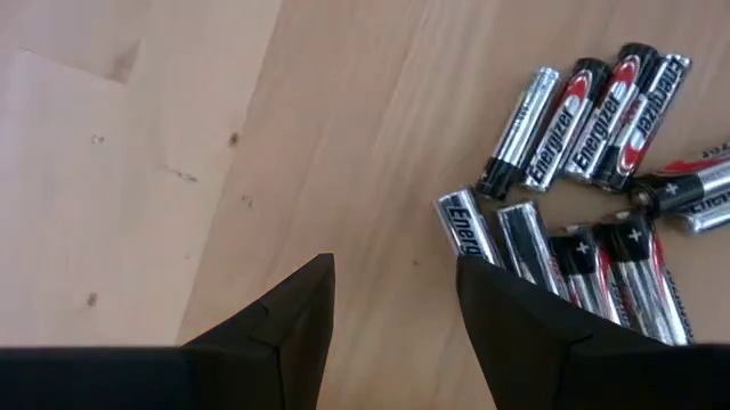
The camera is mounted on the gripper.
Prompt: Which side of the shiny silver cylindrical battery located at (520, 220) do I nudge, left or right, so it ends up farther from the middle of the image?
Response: left

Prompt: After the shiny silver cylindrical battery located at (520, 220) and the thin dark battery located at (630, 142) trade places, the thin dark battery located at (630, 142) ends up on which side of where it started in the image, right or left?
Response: left

